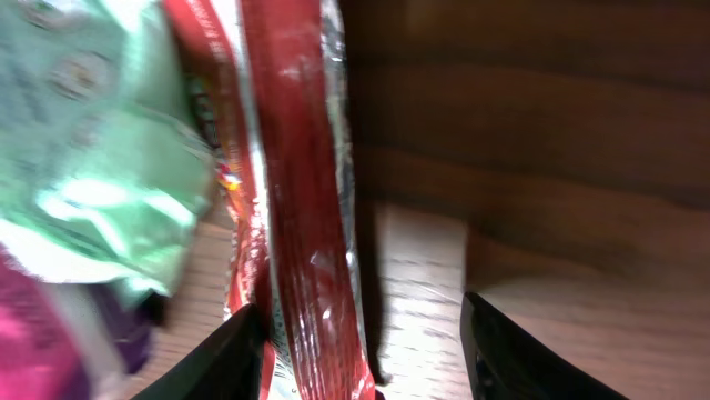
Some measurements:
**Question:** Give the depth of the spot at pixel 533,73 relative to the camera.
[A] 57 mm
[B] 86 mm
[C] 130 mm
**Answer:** B

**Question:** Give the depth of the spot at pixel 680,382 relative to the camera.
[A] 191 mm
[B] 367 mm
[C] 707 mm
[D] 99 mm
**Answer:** D

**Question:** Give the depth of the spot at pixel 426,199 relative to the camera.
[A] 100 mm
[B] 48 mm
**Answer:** A

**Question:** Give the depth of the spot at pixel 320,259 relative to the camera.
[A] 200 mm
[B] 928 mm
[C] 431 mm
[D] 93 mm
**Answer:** D

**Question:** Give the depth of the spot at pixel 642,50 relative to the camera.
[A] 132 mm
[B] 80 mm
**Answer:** B

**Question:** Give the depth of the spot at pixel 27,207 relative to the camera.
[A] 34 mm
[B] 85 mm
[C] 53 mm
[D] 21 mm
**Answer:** B

